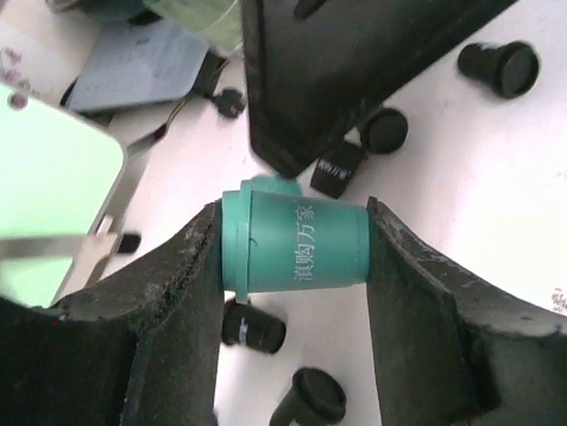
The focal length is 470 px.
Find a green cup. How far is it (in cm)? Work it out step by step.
Location: (289, 240)
Edge pixels: (295, 194), (295, 289)
Span in pixels = 289 − 194 = 95 px
Actual span ≈ 2.8 cm
Distance = focal length × actual span / span in pixels = 470 × 2.8 / 95 = 13.9 cm
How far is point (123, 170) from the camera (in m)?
0.47
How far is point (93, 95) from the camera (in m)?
0.59
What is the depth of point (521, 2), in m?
0.33
